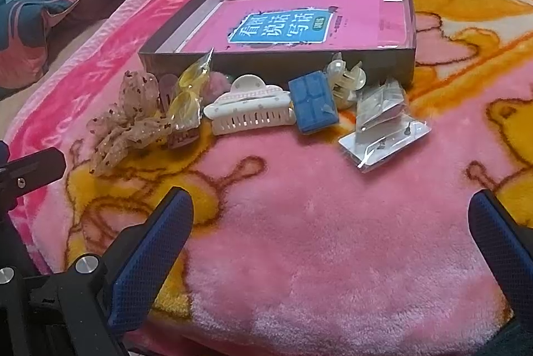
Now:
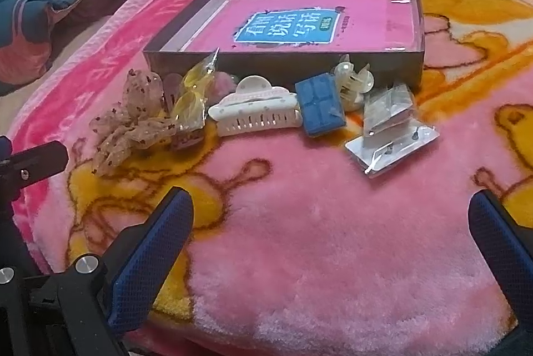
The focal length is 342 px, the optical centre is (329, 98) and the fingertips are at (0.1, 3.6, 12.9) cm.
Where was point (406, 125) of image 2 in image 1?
[398, 121]
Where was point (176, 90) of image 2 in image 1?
[171, 90]
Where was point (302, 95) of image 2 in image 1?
[296, 93]
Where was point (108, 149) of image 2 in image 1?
[105, 150]
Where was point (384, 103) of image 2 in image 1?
[376, 99]
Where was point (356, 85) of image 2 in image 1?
[349, 83]
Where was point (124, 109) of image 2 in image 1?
[120, 109]
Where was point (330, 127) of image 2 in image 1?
[323, 124]
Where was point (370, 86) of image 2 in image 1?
[362, 83]
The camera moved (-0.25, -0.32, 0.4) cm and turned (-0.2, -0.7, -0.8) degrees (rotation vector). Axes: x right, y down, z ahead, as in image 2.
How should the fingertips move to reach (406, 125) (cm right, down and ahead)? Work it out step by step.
In image 1: (398, 121)
Lens distortion: small
Corrected for the turn = (398, 121) rotated by (0.2, 0.7, 0.8) degrees = (402, 121)
Parallax in x = 402 − 406 = -4 px, too small to triangulate
Estimated depth ≈ 24.0 cm
Right of the camera = (x − centre x) × depth / focal length = (406 − 329) × 24.0 / 342 = 5.4 cm
Down from the camera = (y − centre y) × depth / focal length = (125 − 98) × 24.0 / 342 = 1.9 cm
Offset = (right, down, depth) − fingertips = (5.4, 1.9, 24.0) − (0.1, 3.6, 12.9) = (5.3, -1.7, 11.1) cm
Between the fingers? no
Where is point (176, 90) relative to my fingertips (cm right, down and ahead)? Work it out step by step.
In image 1: (171, 90)
Lens distortion: too large to triangulate
Estimated depth ≈ 30.8 cm
Right of the camera ≈ -14.9 cm
Down from the camera ≈ -0.7 cm
Offset = (right, down, depth) − fingertips = (-14.9, -0.7, 30.8) − (0.1, 3.6, 12.9) = (-15.0, -4.3, 17.9) cm
Between the fingers? no
